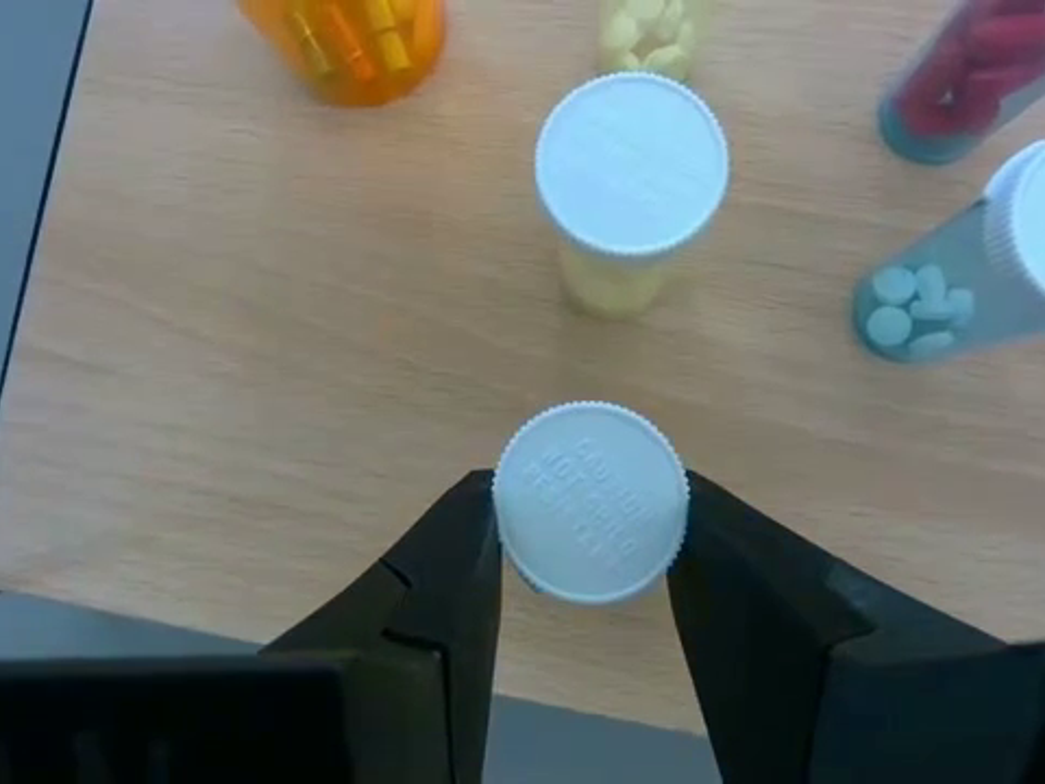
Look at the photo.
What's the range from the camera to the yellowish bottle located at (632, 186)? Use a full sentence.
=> The yellowish bottle located at (632, 186) appears at a camera distance of 9.7 cm.
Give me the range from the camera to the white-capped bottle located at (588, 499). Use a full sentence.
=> The depth of the white-capped bottle located at (588, 499) is 9.4 cm.
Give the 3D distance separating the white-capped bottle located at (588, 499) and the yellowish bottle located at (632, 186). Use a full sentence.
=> The direct distance between the white-capped bottle located at (588, 499) and the yellowish bottle located at (632, 186) works out to 4.3 cm.
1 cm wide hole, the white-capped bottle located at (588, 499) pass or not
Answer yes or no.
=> no
